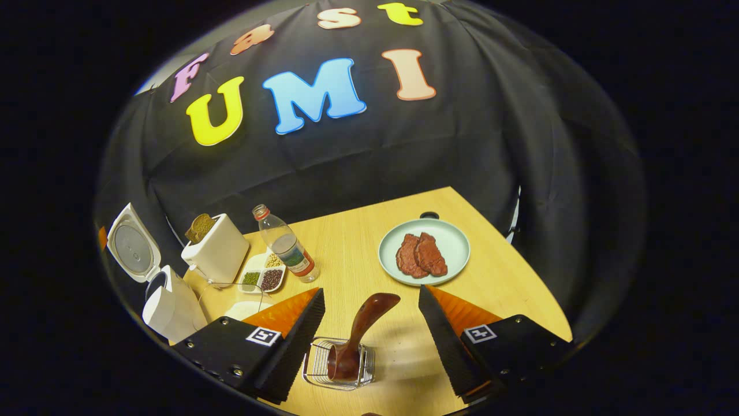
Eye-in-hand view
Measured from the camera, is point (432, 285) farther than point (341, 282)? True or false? false
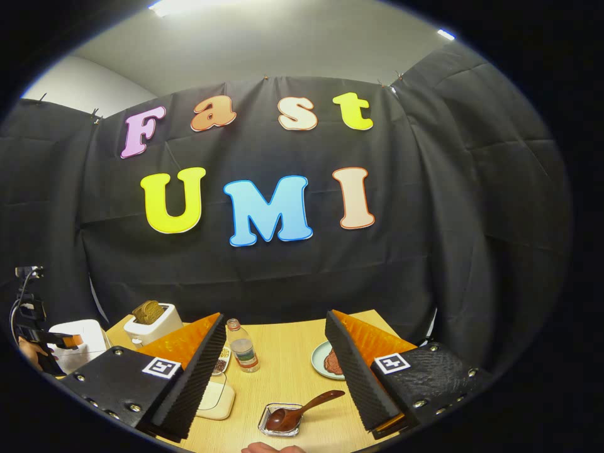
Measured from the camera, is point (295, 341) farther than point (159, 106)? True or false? false
